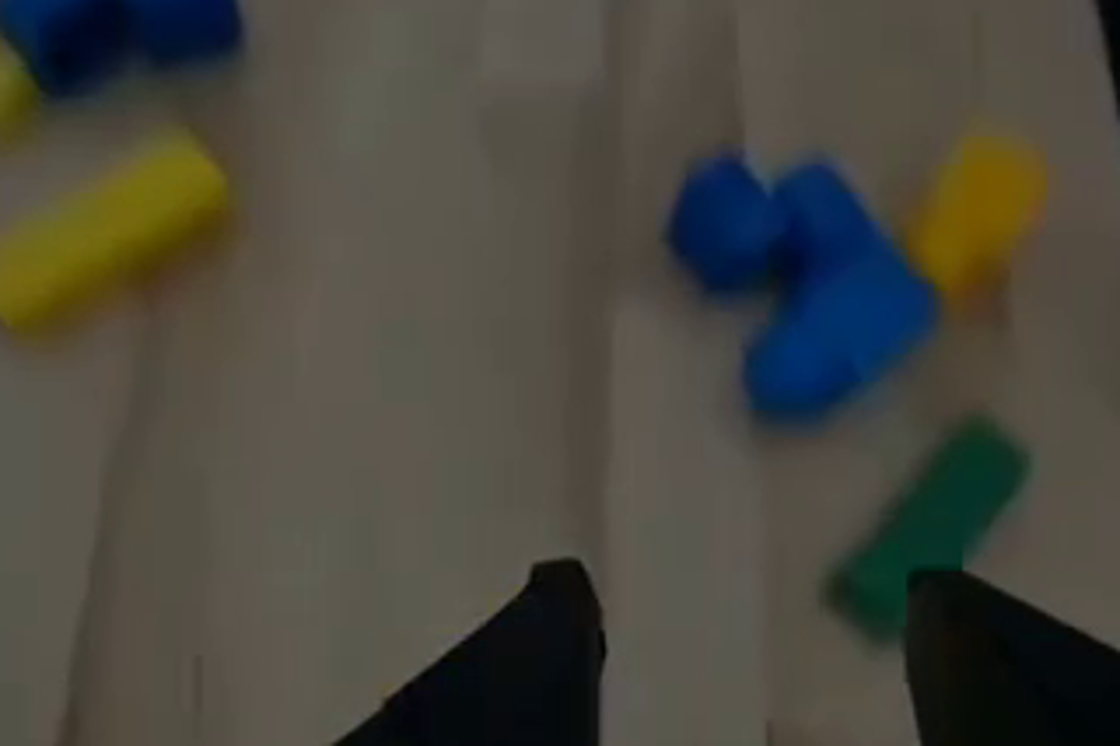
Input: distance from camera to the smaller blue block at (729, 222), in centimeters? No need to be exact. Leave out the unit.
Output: 34
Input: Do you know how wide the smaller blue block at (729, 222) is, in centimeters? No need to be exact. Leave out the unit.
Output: 3
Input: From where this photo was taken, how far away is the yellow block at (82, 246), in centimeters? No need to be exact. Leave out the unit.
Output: 32
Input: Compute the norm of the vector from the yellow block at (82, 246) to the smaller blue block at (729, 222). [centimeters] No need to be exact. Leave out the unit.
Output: 19
